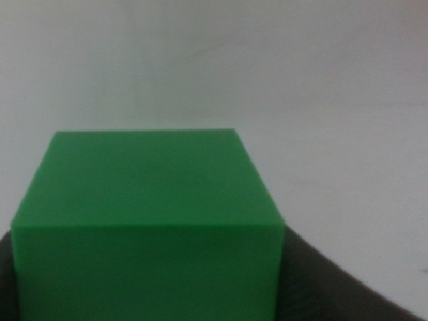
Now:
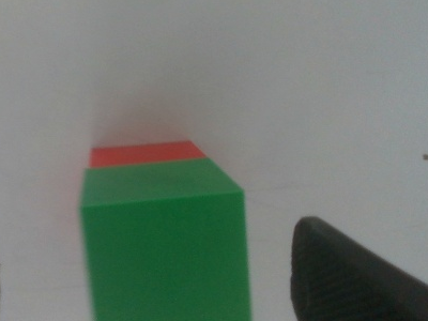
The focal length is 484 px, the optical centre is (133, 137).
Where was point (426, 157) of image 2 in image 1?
out of view
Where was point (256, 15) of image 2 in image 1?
out of view
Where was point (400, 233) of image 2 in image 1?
out of view
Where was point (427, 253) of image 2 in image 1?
out of view
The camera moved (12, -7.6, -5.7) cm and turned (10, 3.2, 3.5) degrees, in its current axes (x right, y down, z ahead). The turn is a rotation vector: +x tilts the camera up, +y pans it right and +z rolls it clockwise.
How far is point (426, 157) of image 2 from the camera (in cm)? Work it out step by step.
Same point in image 1: out of view, so can't triangulate
Depth by eye ≈ 22.8 cm
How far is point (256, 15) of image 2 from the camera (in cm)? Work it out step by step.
Same point in image 1: out of view, so can't triangulate
Depth by eye ≈ 21.0 cm
